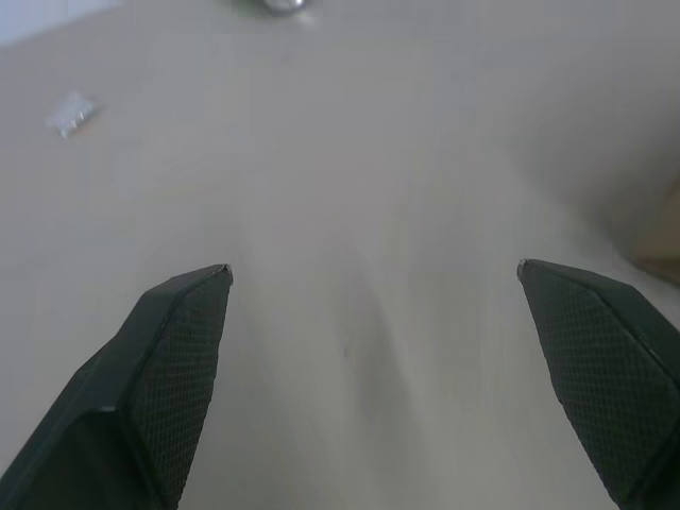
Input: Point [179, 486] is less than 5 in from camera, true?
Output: Yes.
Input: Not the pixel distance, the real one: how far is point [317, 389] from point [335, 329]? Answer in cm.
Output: Best guess: 2.8 cm.
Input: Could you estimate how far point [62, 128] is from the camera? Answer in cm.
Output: Roughly 34.9 cm from the viewpoint.
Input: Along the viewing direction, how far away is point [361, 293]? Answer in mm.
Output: 198 mm, roughly.
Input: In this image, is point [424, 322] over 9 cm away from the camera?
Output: Yes.
